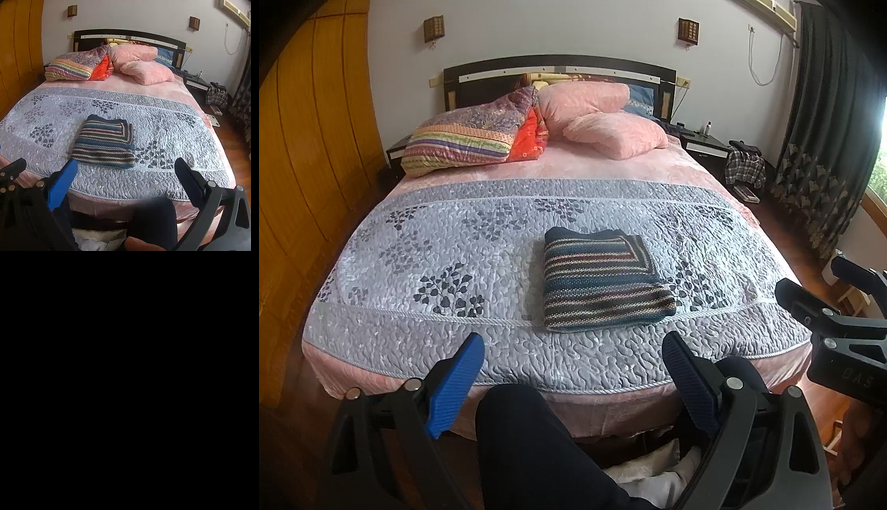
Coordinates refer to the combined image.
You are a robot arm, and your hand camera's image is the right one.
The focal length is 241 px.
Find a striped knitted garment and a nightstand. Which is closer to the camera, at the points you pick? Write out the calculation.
Striped knitted garment: at (602, 280), depth ≈ 48.3 cm
Nightstand: at (706, 146), depth ≈ 160.1 cm
Depths: 48.3 < 160.1
Closer to the camera: striped knitted garment
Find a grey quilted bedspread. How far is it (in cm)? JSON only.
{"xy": [416, 251], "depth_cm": 58.7}
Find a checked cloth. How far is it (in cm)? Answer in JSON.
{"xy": [746, 166], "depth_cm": 177.6}
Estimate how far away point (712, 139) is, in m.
1.738
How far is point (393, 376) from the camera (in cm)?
34.4
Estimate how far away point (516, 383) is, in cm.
36.8
